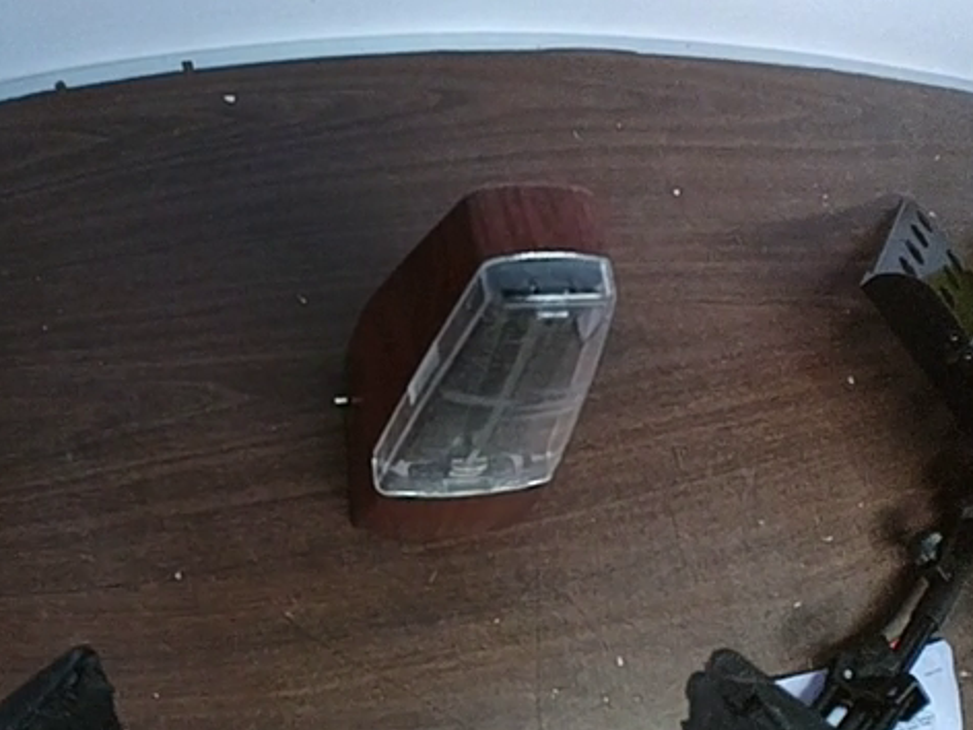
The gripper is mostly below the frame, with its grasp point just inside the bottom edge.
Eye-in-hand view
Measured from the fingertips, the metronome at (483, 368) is 12.0 cm away.
